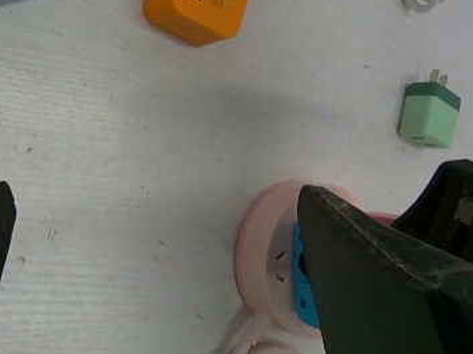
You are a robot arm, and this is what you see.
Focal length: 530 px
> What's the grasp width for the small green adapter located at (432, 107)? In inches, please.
Looks like 1.8 inches.
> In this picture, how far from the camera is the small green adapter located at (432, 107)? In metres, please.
0.407 metres.
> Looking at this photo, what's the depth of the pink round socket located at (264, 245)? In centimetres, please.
31.6 centimetres from the camera.
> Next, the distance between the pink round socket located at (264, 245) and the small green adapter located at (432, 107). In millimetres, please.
That's roughly 195 millimetres.
